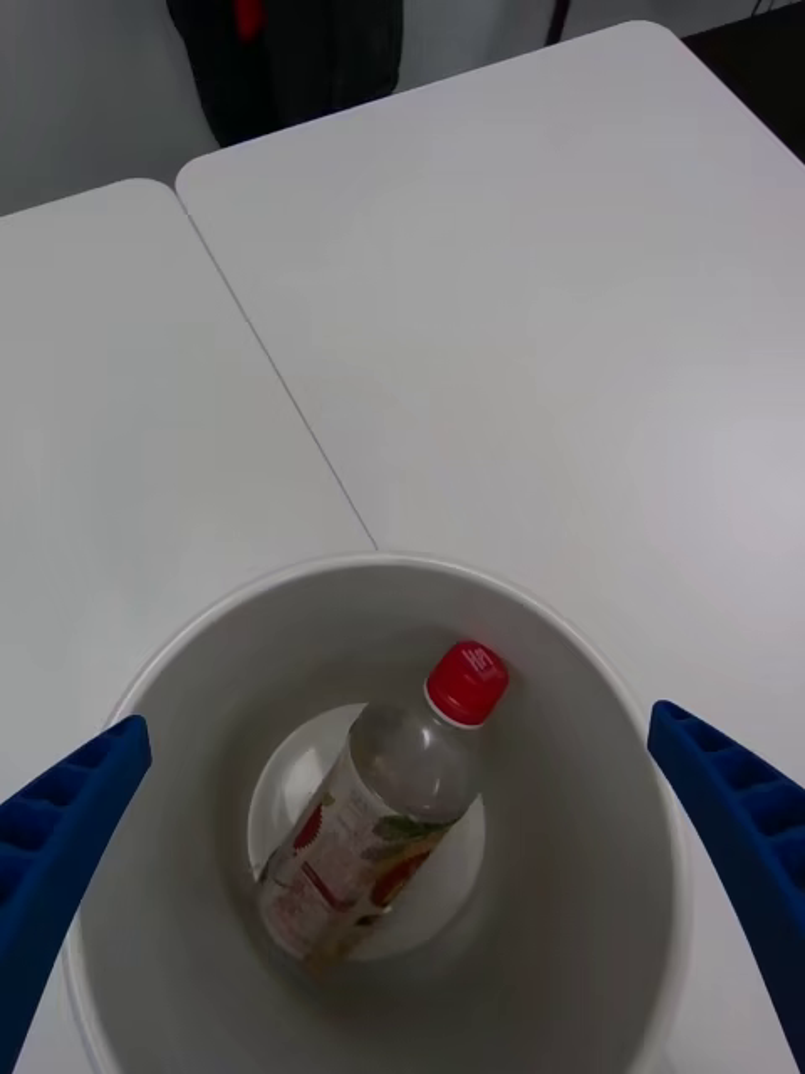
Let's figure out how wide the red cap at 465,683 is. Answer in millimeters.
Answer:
31 millimeters.
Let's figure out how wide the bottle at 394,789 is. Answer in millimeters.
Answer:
61 millimeters.
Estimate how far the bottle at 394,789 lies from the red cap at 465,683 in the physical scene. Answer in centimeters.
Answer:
5.9 centimeters.
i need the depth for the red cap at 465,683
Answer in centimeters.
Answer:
29.1 centimeters.
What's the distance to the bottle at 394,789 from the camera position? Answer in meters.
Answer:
0.299 meters.
